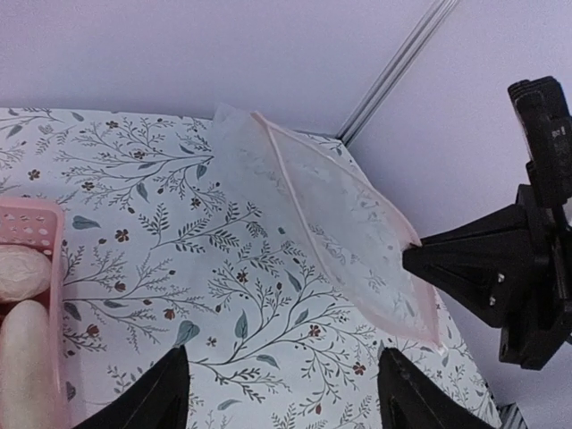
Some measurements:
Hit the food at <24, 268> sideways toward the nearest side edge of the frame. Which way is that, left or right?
left
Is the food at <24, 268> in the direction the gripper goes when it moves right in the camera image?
no
